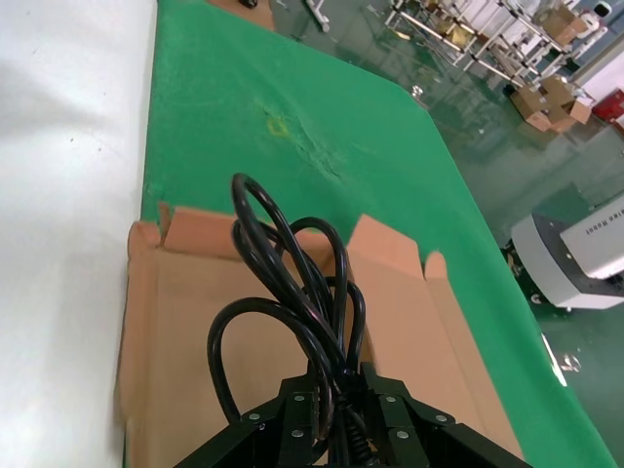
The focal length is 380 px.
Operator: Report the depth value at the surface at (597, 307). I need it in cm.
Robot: 215.8
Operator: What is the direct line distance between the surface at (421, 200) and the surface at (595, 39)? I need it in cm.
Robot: 493.7
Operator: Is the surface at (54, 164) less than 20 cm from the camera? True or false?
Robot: false
